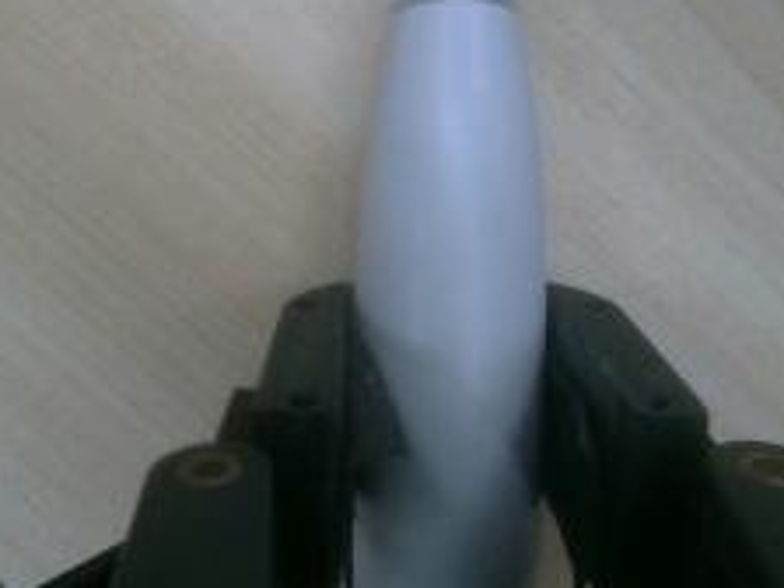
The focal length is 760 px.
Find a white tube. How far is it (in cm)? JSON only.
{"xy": [456, 169], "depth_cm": 8.3}
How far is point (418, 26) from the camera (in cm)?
8.5
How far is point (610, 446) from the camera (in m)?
0.076
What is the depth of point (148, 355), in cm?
11.9
